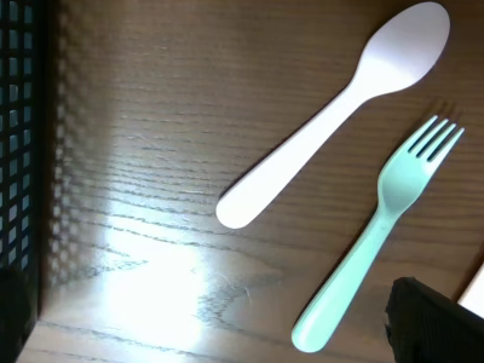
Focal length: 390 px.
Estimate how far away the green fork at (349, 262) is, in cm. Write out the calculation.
True size ≈ 16.0 cm
Edge pixels: (296, 346), (441, 121)
Size in pixels = √((441 − 296)² + (346 − 121)²) = 268 px
Depth = focal length × true size / size in pixels = 390 × 16.0 / 268 = 23.3 cm
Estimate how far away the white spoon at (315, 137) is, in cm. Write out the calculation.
True size ≈ 16.2 cm
Edge pixels: (227, 226), (444, 9)
Size in pixels = √((444 − 227)² + (226 − 9)²) = 307 px
Depth = focal length × true size / size in pixels = 390 × 16.2 / 307 = 20.6 cm
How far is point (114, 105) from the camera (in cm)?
22.2
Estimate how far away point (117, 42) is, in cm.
21.3
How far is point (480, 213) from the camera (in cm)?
22.1
